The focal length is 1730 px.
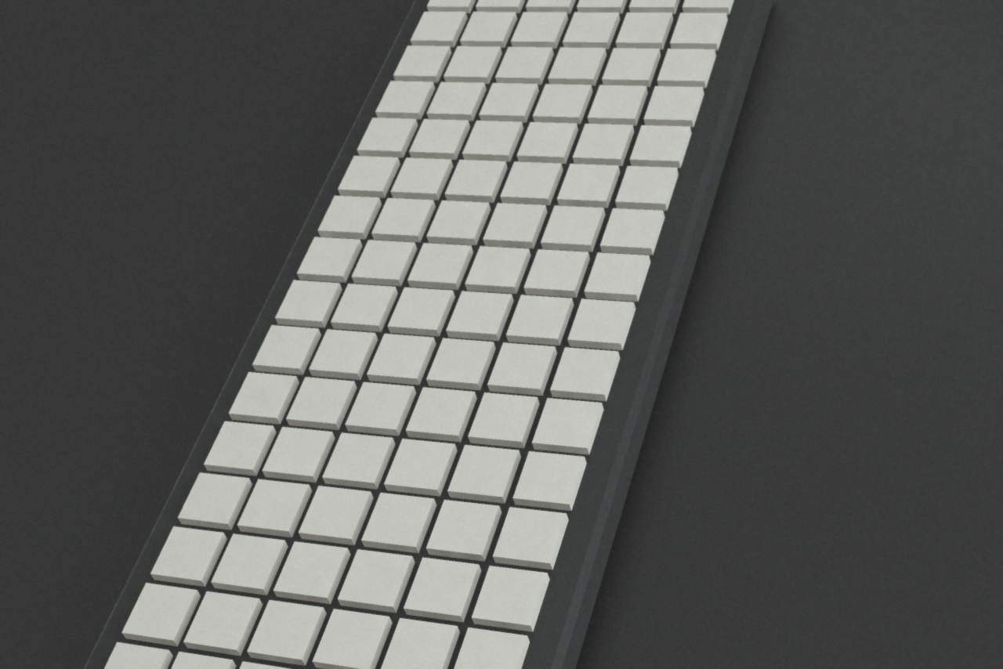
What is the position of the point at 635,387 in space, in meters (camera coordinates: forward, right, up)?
(0.484, 0.038, -0.015)

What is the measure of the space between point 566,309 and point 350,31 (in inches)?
7.74

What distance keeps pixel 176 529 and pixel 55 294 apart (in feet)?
0.458

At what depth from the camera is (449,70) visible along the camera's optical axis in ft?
1.953

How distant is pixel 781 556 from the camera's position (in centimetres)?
45.3

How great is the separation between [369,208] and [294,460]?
0.102 meters

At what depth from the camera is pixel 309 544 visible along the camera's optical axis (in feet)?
1.537

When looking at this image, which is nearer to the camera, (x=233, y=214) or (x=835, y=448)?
(x=835, y=448)

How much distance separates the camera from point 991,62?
1.845ft

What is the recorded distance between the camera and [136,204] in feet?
2.005

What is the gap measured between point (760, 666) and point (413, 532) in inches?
3.88

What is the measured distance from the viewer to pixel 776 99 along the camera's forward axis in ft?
1.881

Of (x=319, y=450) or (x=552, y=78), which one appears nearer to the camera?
(x=319, y=450)

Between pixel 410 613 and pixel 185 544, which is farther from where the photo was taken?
pixel 185 544

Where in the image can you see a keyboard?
(454,352)

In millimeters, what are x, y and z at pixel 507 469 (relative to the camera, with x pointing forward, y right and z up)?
(471, 2, -37)

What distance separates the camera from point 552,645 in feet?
1.422

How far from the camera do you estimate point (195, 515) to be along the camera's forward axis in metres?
0.485
